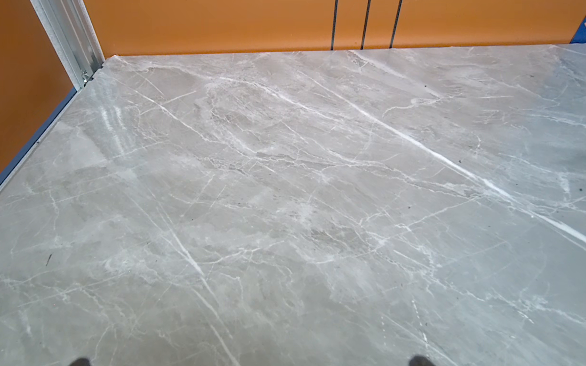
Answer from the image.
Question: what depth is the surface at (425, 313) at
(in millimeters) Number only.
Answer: 185

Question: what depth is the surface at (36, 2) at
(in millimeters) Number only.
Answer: 354

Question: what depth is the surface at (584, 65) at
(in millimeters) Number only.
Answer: 363

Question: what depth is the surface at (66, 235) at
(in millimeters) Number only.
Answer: 214

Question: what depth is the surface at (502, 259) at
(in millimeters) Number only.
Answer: 209

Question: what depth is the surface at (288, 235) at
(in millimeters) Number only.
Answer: 218

